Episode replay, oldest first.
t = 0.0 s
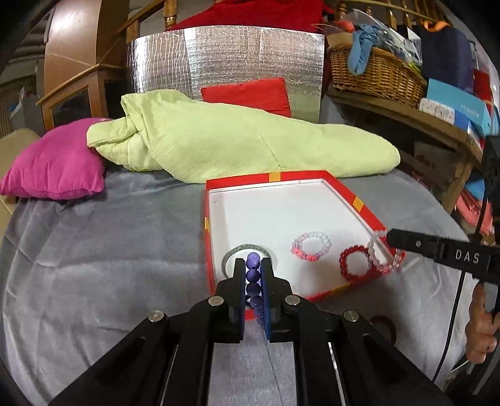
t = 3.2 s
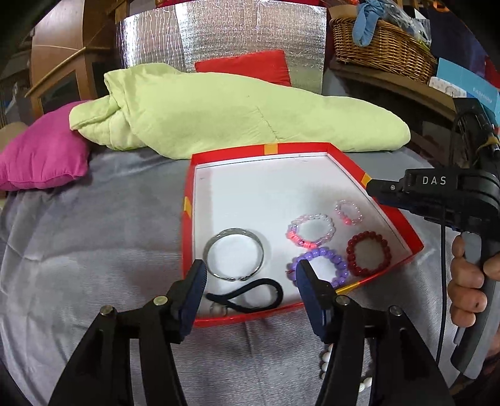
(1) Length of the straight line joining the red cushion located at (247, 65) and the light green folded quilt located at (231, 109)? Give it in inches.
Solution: 22.4
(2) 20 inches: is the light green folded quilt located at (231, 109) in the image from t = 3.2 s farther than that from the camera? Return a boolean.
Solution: False
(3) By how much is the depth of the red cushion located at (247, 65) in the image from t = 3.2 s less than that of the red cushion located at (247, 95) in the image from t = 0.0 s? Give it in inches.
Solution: 4.8
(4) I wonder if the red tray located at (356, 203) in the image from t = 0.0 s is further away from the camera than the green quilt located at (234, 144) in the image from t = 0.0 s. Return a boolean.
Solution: False
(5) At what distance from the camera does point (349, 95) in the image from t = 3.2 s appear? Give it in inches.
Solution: 33.2
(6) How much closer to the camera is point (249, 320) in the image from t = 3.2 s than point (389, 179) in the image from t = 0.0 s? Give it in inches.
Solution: 12.1
